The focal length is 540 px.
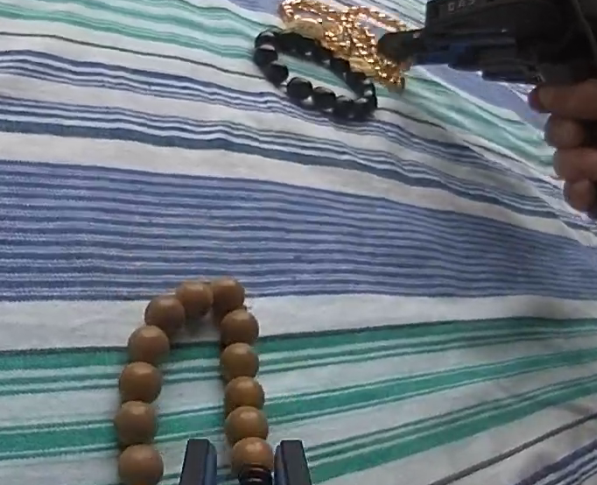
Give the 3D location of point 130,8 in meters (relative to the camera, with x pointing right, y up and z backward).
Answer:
(-0.082, 0.123, -0.251)

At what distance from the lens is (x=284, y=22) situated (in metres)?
0.33

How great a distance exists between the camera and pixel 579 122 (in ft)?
0.82

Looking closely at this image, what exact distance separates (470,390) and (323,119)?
151 millimetres

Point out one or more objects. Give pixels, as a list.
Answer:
- black bead bracelet [316,78]
- brown wooden bead bracelet [193,371]

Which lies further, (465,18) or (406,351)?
(465,18)

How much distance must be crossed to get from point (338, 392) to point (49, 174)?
120 millimetres

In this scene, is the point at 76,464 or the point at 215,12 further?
the point at 215,12

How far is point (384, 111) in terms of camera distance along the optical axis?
0.32 metres

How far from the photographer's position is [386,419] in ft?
0.58

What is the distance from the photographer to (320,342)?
0.598ft

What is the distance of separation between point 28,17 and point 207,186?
117 mm

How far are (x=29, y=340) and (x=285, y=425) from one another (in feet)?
0.26

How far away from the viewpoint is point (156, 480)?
0.12 m

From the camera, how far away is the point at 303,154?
0.24 m

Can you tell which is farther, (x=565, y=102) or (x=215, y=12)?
(x=215, y=12)

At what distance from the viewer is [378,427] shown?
0.17 metres

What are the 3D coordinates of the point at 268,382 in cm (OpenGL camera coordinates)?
(-0.9, -4.3, -16.1)
